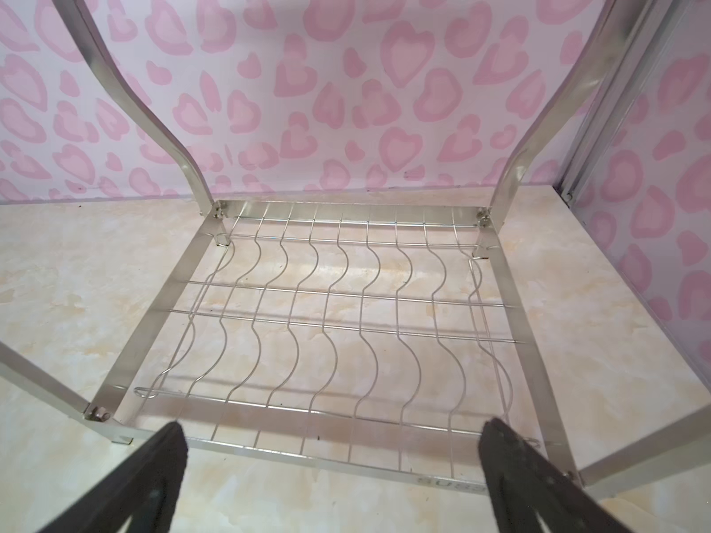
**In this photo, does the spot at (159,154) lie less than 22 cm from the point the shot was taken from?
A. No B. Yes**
A

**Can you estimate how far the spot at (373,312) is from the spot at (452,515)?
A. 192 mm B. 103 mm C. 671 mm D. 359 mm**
A

